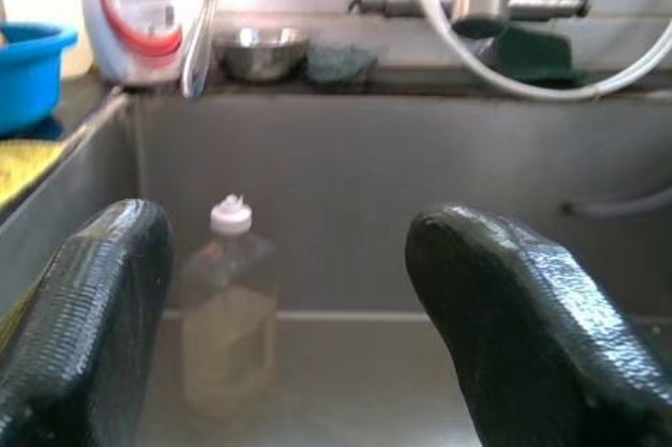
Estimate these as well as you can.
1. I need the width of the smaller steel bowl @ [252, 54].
7.3 cm
